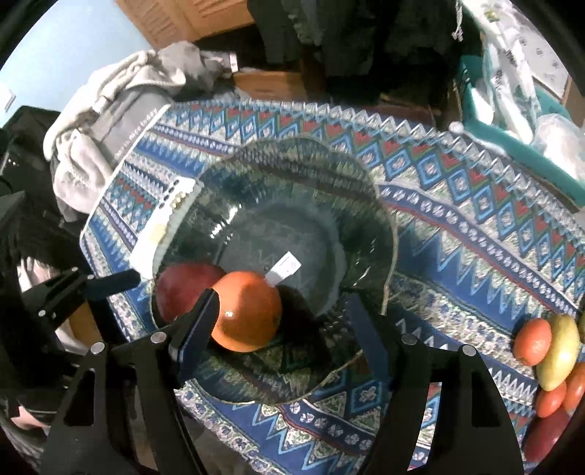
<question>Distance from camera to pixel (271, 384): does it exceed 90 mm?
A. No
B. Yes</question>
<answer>B</answer>
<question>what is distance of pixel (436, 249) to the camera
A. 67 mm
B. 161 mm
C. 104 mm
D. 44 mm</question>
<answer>B</answer>
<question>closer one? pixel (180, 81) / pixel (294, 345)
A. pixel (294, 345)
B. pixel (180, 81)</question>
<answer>A</answer>
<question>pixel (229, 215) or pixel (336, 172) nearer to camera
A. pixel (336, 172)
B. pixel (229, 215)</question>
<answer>A</answer>
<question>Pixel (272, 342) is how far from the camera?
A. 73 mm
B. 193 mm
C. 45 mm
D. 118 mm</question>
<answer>B</answer>
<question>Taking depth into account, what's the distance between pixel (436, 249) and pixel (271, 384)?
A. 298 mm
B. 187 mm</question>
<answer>B</answer>
